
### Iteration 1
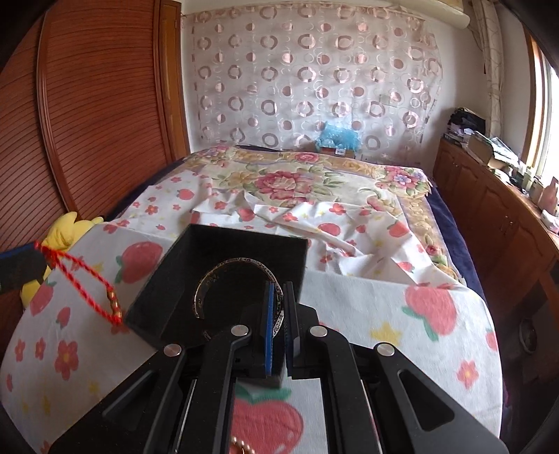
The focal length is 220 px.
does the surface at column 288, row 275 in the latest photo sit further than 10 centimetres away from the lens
Yes.


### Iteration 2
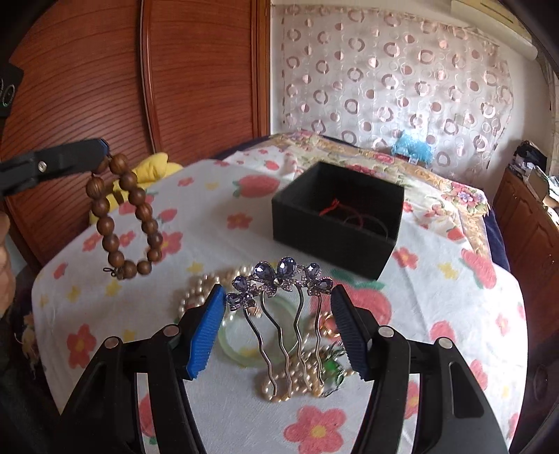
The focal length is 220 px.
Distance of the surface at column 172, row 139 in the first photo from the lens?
111.1 centimetres.

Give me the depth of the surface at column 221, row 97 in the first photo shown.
169.0 centimetres.


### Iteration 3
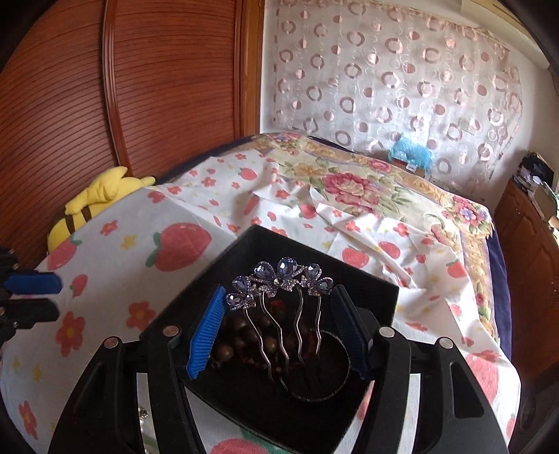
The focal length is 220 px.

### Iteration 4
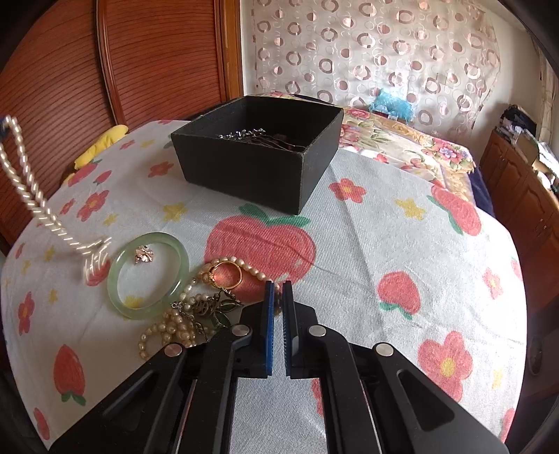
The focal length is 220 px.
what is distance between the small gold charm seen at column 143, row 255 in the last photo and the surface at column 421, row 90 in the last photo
209.2 centimetres.

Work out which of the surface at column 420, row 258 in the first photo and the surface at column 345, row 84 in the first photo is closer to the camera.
The surface at column 420, row 258 in the first photo.

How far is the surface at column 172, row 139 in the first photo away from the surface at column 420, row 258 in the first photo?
136.8 centimetres.

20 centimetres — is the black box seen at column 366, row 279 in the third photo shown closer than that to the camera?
Yes.

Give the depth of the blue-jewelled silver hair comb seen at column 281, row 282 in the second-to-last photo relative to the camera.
11.9 centimetres.

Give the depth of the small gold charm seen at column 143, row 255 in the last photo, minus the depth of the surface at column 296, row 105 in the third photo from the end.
-180.3 centimetres.

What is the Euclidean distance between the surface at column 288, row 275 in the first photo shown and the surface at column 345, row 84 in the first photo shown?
187.6 centimetres.

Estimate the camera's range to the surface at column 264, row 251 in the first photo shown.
20.7 centimetres.

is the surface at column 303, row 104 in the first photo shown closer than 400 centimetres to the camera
Yes.

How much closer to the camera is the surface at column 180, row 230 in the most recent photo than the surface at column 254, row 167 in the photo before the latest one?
73.5 centimetres.

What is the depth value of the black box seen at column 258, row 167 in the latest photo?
15.0 centimetres.

